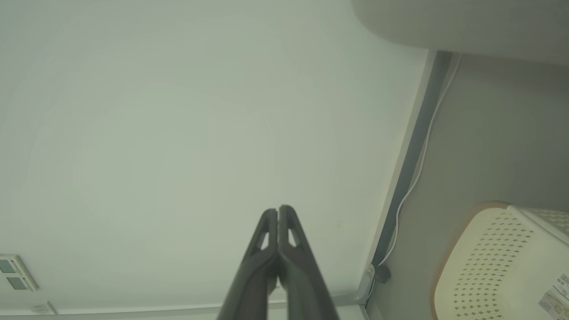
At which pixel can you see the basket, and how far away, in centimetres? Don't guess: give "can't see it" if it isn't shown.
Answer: x=498, y=276, 48 cm
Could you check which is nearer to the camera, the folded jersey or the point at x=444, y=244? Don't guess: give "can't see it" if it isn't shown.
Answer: can't see it
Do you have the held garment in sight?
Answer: no
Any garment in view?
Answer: no
